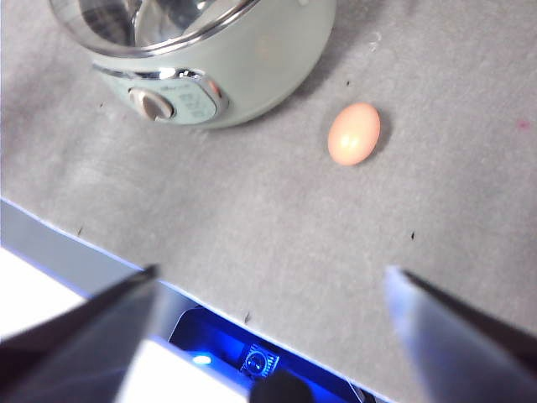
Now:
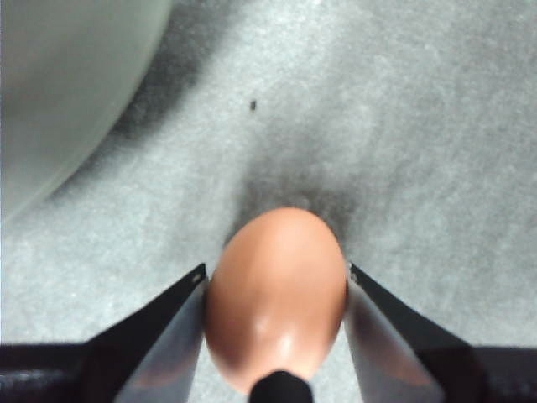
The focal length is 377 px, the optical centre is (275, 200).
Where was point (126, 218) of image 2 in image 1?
[295, 124]
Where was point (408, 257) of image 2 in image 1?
[405, 132]
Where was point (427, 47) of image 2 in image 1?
[412, 63]
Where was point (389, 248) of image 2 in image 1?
[397, 130]
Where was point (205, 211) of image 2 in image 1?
[325, 120]
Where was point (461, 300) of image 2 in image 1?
[427, 148]
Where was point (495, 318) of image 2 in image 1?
[442, 154]
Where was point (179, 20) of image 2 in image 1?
[322, 61]
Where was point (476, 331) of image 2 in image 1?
[434, 159]
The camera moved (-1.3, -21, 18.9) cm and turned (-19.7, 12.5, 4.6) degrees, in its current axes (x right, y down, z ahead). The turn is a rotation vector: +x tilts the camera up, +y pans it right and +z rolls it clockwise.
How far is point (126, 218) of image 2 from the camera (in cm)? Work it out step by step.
Same point in image 1: (295, 124)
Lens distortion: small
Corrected for the turn = (295, 124) rotated by (19.7, -12.5, -4.6) degrees = (195, -28)
Shift in y = -28 - 218 = -246 px
Pixels from centre = -28 - 200 = -228 px
Depth = (focal length * move down - pixels from centre * move ahead) / shift = (377 * (-21) - (-228) * 18.9) / (-246) = (-7917 - (-4309.2)) / (-246) = -3607.8 / (-246) = 14.7 cm
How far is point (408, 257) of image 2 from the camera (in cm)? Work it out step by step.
Same point in image 1: (405, 132)
Lens distortion: small
Corrected for the turn = (405, 132) rotated by (19.7, -12.5, -4.6) degrees = (317, -18)
Shift in y = -18 - 257 = -275 px
Pixels from centre = -18 - 200 = -218 px
Depth = (focal length * move down - pixels from centre * move ahead) / shift = (377 * (-21) - (-218) * 18.9) / (-275) = (-7917 - (-4120.2)) / (-275) = -3796.8 / (-275) = 13.8 cm
